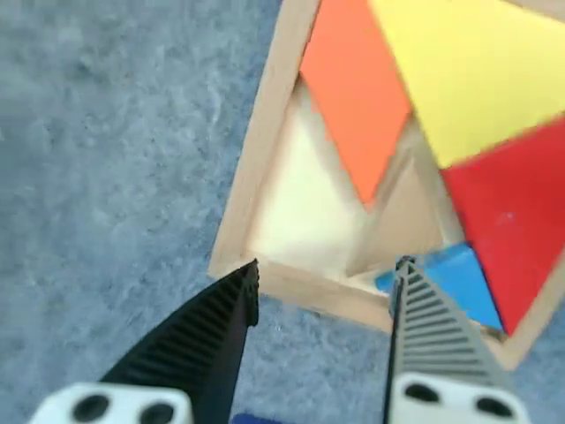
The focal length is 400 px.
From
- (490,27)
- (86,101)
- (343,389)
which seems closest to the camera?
(490,27)

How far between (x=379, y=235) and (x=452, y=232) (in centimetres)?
2.6

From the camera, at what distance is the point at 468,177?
12.6 cm

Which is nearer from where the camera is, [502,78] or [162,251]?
[502,78]

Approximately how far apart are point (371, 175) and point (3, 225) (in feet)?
0.453

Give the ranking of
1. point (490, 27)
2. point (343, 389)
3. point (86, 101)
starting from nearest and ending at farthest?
point (490, 27), point (86, 101), point (343, 389)

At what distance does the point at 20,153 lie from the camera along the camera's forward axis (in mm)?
142

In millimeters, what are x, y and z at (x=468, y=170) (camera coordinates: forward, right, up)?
(125, 58, 13)

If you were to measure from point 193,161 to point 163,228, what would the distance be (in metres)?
0.029

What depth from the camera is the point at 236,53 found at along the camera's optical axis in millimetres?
127

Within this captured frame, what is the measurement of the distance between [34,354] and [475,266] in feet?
0.595

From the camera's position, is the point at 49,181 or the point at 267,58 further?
the point at 49,181

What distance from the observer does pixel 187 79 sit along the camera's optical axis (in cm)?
13.1

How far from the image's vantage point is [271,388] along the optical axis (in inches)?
6.76

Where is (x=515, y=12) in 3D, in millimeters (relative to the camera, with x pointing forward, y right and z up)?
(111, 65, 56)

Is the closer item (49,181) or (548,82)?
(548,82)

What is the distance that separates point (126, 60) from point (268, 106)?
49mm

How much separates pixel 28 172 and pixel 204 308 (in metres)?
0.092

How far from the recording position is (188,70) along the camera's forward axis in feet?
0.426

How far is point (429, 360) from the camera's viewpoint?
0.257 ft

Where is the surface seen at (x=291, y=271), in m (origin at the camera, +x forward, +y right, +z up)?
(0.148, 0.003, -0.022)

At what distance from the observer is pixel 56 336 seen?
16.8cm

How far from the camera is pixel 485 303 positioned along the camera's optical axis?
0.462 ft
